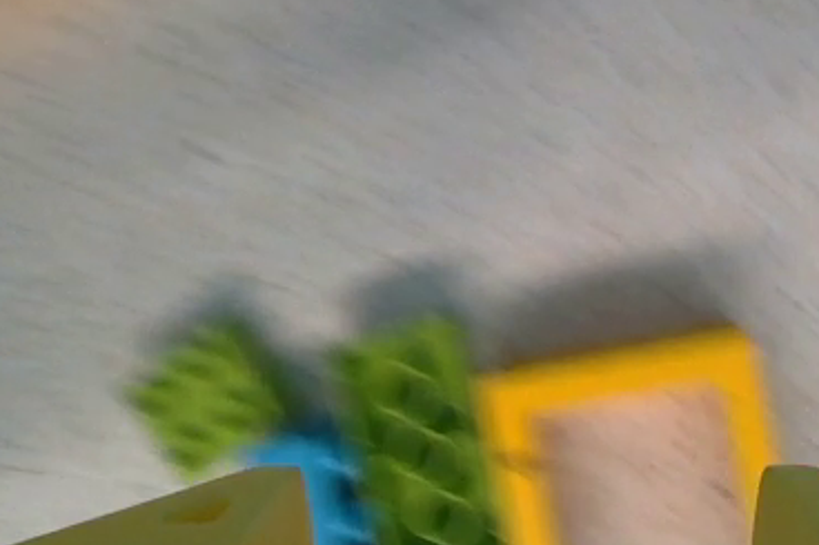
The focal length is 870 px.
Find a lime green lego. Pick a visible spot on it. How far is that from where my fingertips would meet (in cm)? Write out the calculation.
Where the fingertips would meet: pixel (530, 510), depth ≈ 9.3 cm
Lime green lego: pixel (412, 423), depth ≈ 21.4 cm
Forward = object depth - fingertip depth = 21.4 - 9.3 = 12.1 cm
Right of the fingertips ≈ -2.7 cm
Down from the fingertips ≈ 2.4 cm
Straight-line distance = √(forward² + right² + down²) = √(12.1² + (-2.7)² + 2.4²) = 12.6 cm
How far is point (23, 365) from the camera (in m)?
0.249
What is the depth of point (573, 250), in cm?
23.5
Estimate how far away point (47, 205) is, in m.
0.251
